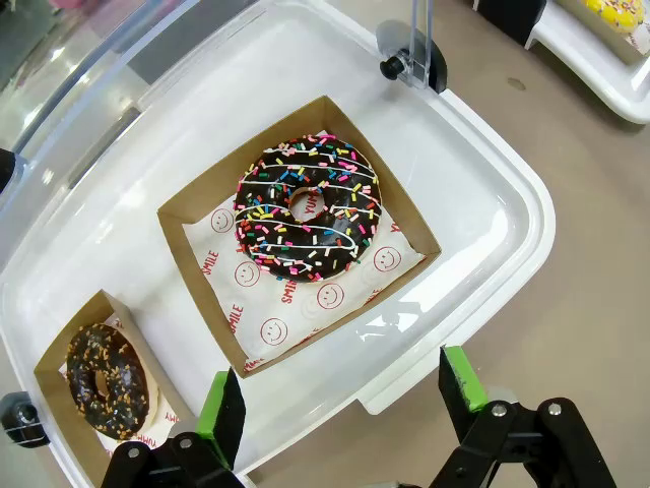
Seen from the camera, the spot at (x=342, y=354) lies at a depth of 9.3 in.
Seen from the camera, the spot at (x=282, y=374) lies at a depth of 9.5 in.
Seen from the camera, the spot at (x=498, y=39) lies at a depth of 10.0 in.
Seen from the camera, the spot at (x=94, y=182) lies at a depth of 11.3 in.
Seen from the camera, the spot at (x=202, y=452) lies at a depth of 3.4 in.
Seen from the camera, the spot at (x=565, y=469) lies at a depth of 2.6 in.
